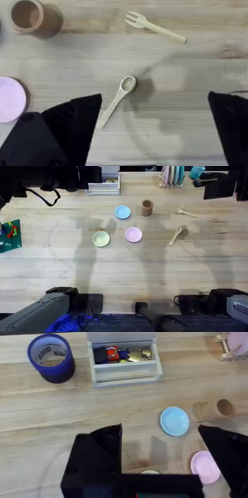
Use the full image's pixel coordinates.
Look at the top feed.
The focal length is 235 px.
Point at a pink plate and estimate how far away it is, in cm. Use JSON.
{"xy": [2, 98], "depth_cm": 41.4}
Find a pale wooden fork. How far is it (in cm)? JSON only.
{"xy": [154, 27], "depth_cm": 41.3}
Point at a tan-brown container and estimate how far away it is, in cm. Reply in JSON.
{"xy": [29, 16], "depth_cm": 40.4}
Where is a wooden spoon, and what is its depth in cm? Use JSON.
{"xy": [115, 101], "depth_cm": 41.5}
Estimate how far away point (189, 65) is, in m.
0.42
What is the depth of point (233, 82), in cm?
41.7
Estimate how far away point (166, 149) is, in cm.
41.7
